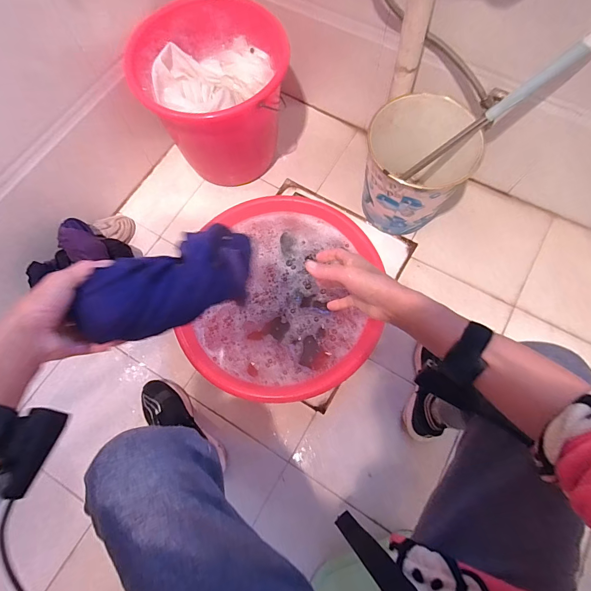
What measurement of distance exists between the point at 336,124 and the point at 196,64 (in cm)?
46.2

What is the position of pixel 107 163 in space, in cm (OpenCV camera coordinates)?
(-49.8, -35.0, 92.2)

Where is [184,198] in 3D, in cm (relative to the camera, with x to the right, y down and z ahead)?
(-32.8, -28.8, 103.4)

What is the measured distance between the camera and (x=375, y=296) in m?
0.40

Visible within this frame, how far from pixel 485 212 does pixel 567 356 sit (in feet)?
2.47

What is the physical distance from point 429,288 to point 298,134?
0.63m

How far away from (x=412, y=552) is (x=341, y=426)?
39.4cm

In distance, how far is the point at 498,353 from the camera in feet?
1.12

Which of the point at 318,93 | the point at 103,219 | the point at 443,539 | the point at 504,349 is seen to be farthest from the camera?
the point at 318,93

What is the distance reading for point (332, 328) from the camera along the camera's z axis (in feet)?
2.62

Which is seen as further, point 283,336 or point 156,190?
point 156,190

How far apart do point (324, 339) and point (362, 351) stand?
0.09m

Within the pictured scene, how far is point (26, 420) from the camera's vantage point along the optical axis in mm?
294

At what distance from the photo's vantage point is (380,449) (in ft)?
2.64

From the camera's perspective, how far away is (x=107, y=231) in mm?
937

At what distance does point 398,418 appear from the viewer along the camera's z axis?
2.688 feet

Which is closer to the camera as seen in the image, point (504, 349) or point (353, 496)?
point (504, 349)

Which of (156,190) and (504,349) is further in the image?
(156,190)

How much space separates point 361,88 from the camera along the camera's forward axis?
98.7 centimetres

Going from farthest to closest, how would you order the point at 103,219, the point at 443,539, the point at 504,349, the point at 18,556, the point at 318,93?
the point at 318,93 > the point at 103,219 > the point at 18,556 > the point at 443,539 > the point at 504,349

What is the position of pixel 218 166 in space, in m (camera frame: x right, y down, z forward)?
(-0.224, -0.376, 1.018)

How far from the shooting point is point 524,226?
1.00 m

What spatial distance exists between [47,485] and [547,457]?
963 mm
